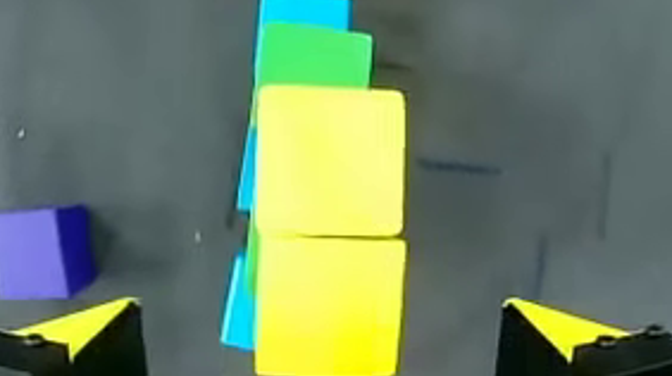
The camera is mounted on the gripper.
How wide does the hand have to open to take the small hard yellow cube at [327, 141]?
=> 0.030 meters.
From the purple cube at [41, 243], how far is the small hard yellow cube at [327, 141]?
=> 0.110 meters.
